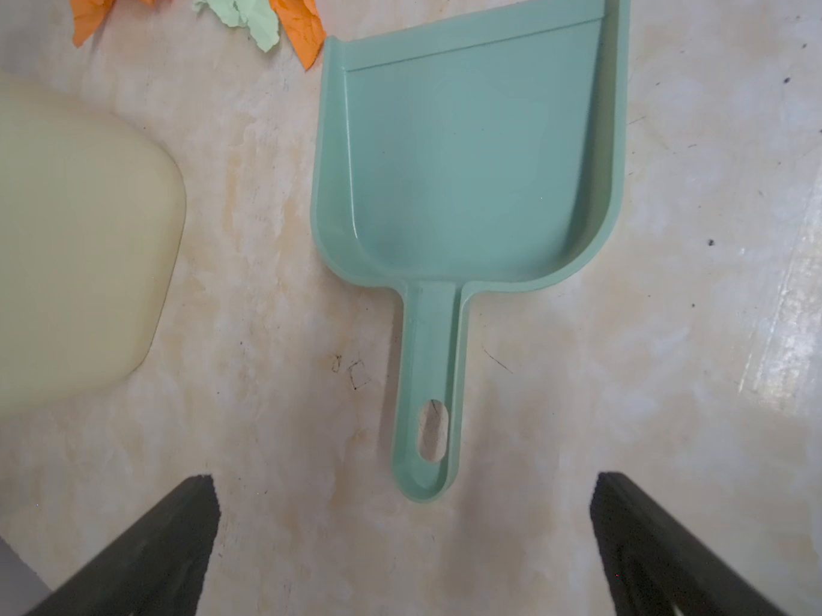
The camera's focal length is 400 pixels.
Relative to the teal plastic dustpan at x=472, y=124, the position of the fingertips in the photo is lower.
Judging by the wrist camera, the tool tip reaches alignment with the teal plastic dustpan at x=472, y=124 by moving up.
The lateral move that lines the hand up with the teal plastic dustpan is 38 millimetres right.
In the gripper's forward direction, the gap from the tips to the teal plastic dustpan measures 145 millimetres.
